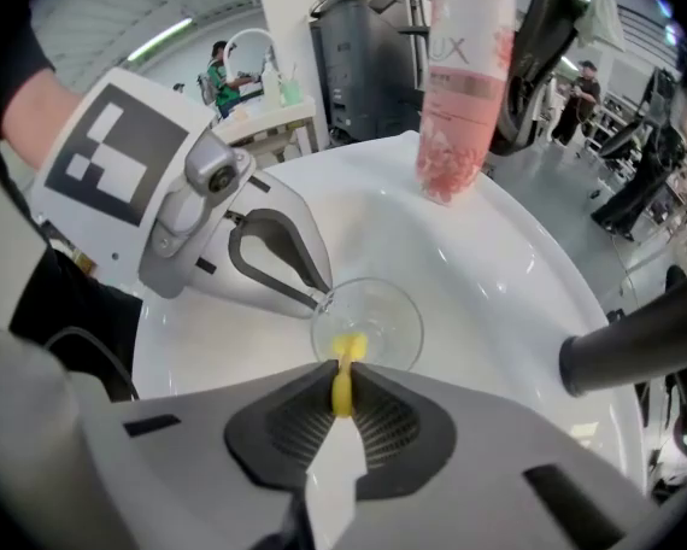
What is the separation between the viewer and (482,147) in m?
0.099

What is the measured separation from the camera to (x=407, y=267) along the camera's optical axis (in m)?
0.145

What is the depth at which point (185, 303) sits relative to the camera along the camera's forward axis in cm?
15.7

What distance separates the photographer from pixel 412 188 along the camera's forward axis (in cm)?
16.8

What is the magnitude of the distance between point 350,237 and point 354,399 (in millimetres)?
135

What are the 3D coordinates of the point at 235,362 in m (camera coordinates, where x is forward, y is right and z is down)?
(0.135, -0.093, 0.076)

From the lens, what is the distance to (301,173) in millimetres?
214

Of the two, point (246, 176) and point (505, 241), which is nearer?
point (246, 176)

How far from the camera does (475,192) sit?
0.502ft

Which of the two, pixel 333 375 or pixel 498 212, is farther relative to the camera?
pixel 498 212

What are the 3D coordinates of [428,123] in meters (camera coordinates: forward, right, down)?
(0.112, 0.069, -0.123)

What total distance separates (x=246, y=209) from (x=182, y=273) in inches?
2.27

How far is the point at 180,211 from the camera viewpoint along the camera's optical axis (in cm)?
7.7

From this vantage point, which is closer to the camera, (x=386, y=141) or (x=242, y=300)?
(x=242, y=300)

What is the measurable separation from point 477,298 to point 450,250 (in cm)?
4.4

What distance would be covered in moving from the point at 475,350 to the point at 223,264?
0.179 metres

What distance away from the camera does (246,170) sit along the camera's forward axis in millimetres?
101

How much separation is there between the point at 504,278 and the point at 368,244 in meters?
0.118

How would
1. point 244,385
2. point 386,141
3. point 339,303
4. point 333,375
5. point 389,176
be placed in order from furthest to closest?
point 386,141, point 389,176, point 339,303, point 333,375, point 244,385

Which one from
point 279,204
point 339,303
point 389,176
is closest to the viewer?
point 279,204

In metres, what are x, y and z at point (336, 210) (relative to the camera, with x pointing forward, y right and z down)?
(0.181, -0.007, -0.067)

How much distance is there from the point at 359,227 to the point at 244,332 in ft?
0.476

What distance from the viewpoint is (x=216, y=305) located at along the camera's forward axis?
0.154m
